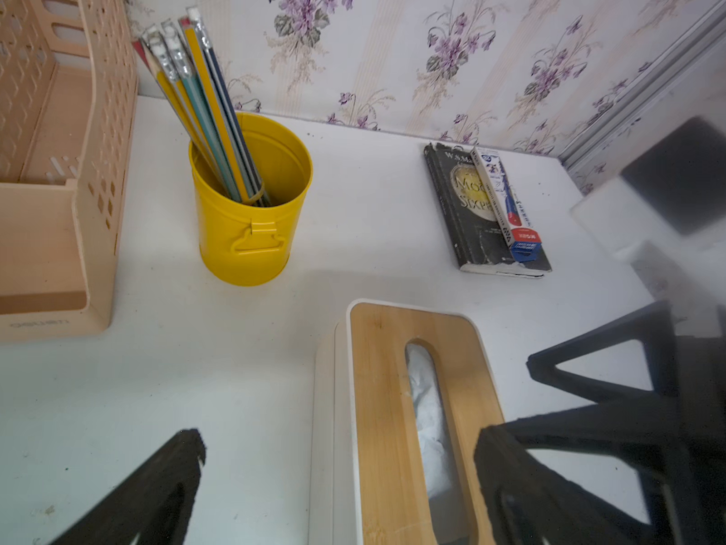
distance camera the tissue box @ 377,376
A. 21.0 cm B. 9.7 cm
A

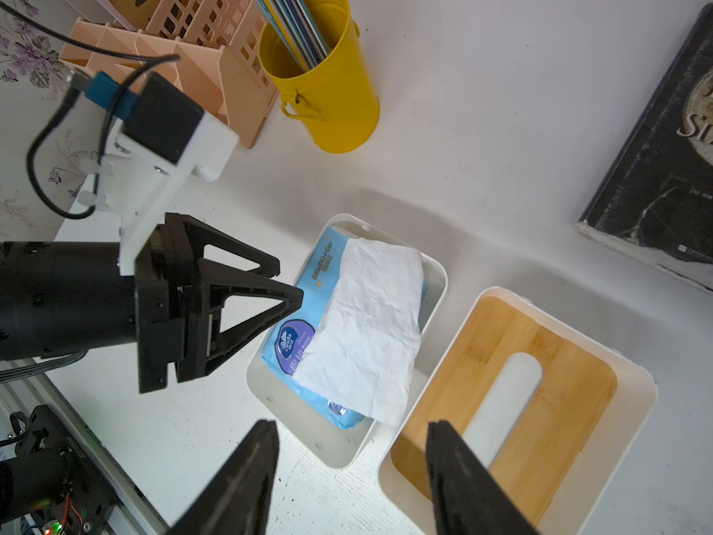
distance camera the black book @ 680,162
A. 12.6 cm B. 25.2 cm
B

